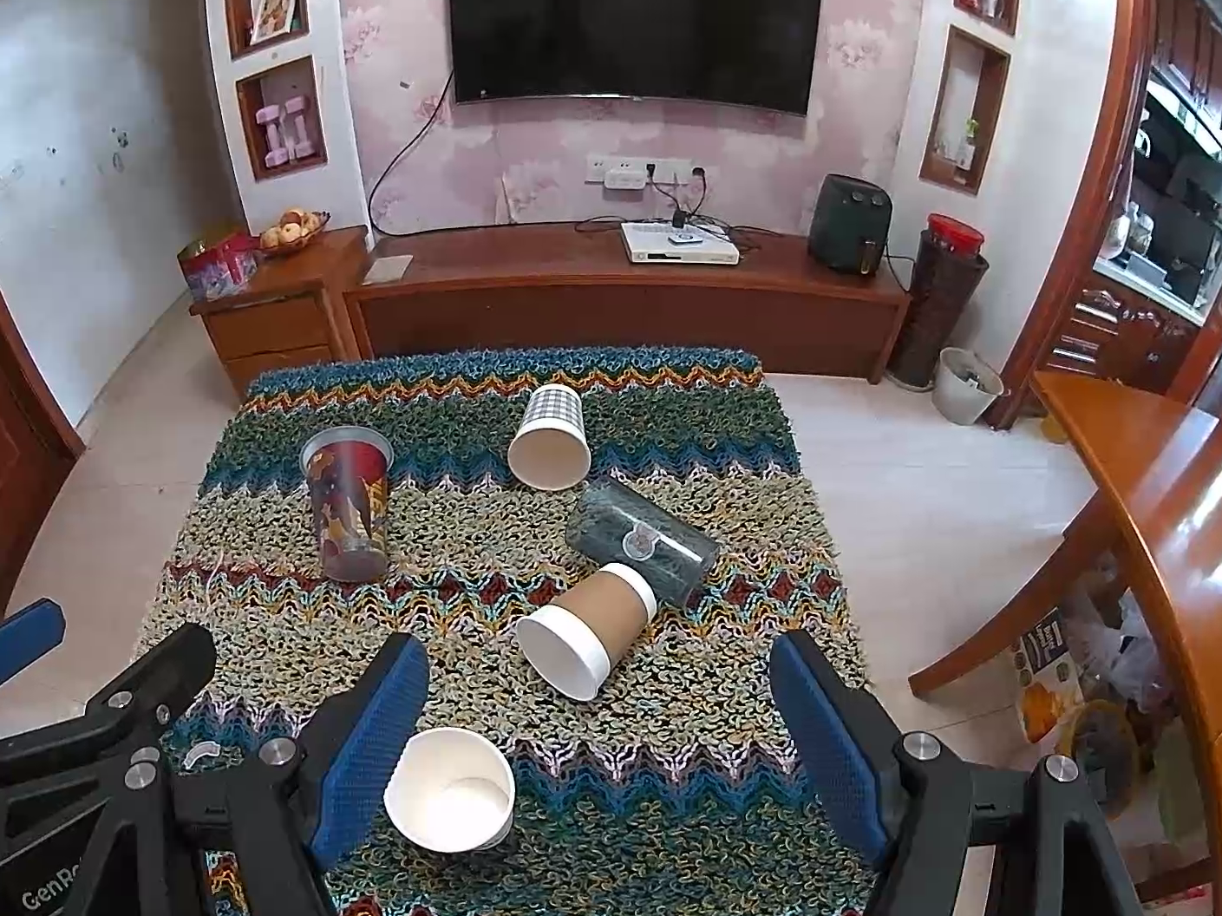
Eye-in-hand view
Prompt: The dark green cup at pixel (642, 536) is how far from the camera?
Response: Approximately 409mm.

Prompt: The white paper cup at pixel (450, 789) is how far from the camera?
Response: Approximately 330mm.

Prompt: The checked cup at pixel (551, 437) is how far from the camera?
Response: Approximately 476mm.

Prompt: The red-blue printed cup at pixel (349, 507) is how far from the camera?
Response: Approximately 419mm.

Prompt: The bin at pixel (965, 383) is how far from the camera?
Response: Approximately 1559mm.

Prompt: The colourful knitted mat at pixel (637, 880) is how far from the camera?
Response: Approximately 295mm.

